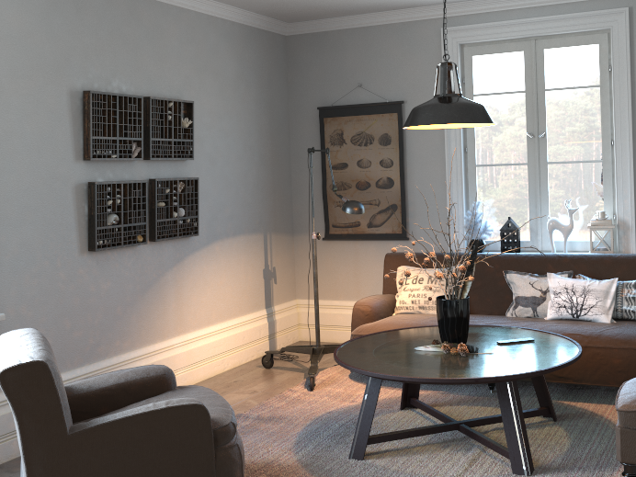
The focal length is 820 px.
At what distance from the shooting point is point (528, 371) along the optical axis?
3.76 metres

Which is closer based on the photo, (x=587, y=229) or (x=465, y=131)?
(x=587, y=229)

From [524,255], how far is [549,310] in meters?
0.52

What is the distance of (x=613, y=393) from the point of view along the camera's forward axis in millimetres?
4987

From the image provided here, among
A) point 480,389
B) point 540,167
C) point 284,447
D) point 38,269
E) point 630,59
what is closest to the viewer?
point 284,447

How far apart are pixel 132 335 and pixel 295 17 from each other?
292cm

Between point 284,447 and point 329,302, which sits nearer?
point 284,447

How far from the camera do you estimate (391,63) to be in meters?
6.59

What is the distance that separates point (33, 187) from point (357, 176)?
2.88 m

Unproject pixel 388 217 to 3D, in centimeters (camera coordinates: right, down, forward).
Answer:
(58, -17, 668)

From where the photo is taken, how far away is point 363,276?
22.6ft

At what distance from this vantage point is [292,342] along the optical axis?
7.07 m

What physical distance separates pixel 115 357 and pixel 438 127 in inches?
96.7

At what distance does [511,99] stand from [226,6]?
2.29m

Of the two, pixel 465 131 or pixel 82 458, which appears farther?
pixel 465 131

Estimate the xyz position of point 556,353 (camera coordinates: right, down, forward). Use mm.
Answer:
(1206, 582, 4087)

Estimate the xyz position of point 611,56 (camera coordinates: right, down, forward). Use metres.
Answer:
(2.17, -1.34, 5.82)

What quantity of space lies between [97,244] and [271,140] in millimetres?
2229

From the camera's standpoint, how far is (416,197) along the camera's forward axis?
659cm

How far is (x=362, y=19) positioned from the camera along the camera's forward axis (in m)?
6.63

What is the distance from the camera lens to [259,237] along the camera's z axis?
6675mm

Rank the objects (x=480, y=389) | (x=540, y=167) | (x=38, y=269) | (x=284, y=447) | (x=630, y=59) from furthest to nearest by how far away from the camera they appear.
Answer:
(x=540, y=167)
(x=630, y=59)
(x=480, y=389)
(x=38, y=269)
(x=284, y=447)

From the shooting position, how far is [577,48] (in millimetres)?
5915
